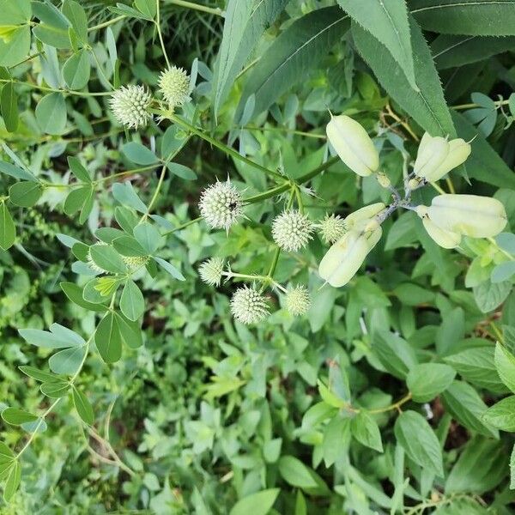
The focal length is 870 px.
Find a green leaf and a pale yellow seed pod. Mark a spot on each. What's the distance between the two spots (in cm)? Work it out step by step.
Green leaf: pixel (400, 86), depth ≈ 44.5 cm
Pale yellow seed pod: pixel (468, 215), depth ≈ 39.1 cm
Gap across the image ≈ 7.2 cm
Depth gap = 44.5 − 39.1 = 5.4 cm
Straight-line distance = √(gap across the image² + depth gap²) = √(7.2² + 5.4²) = 9.0 cm
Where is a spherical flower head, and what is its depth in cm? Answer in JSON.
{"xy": [221, 205], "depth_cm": 42.7}
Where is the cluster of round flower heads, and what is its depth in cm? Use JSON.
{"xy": [142, 98], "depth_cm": 43.5}
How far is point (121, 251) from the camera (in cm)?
42.4
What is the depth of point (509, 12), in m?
0.451
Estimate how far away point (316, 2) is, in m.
0.537
